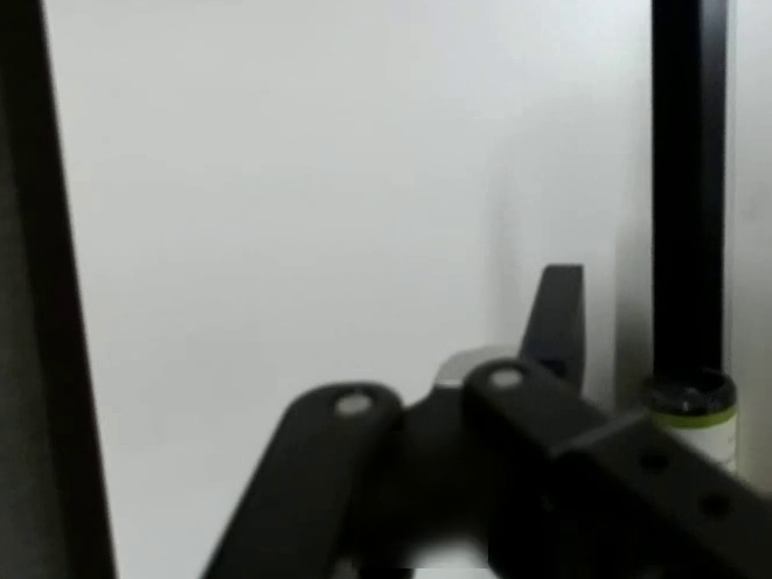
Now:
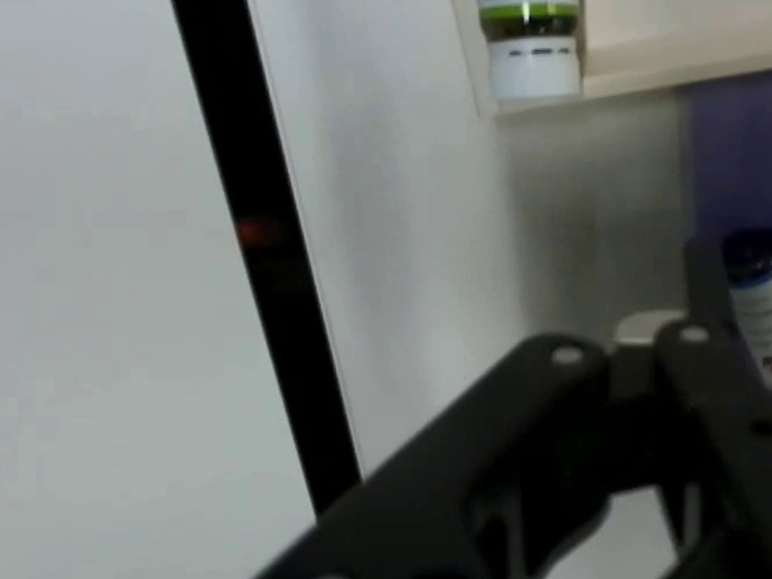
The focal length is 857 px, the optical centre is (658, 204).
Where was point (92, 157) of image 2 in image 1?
[525, 66]
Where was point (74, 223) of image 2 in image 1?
[486, 144]
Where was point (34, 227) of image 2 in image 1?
[446, 144]
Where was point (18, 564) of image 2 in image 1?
hidden
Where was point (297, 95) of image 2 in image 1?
[757, 6]
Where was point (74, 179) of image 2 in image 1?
[500, 91]
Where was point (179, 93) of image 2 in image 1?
out of view
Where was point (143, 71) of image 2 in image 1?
out of view
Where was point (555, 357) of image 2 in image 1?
on the gripper
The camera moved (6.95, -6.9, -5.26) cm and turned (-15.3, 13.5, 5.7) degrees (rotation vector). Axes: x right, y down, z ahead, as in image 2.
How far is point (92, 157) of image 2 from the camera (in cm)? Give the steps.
Match in image 1: (525, 66)
Lens distortion: small
With the camera's turn undone = (525, 66) rotated by (15.3, -13.5, -5.7) degrees = (255, -179)
Disparity in y = -179 - 157 = -336 px
Pixels from centre = -179 - 204 = -383 px
Depth = (focal length × move down - pixels from centre × move ahead) / disparity = (857 × (-6.9) - (-383) × (-5.26)) / (-336) = (-5913.3 - 2014.58) / (-336) = -7927.88 / (-336) = 23.6 cm
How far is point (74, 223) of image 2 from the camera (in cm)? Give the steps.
Match in image 1: (486, 144)
Lens distortion: small
With the camera's turn undone = (486, 144) rotated by (15.3, -13.5, -5.7) degrees = (225, -81)
Disparity in y = -81 - 223 = -304 px
Pixels from centre = -81 - 204 = -285 px
Depth = (focal length × move down - pixels from centre × move ahead) / disparity = (857 × (-6.9) - (-285) × (-5.26)) / (-304) = (-5913.3 - 1499.1) / (-304) = -7412.4 / (-304) = 24.4 cm
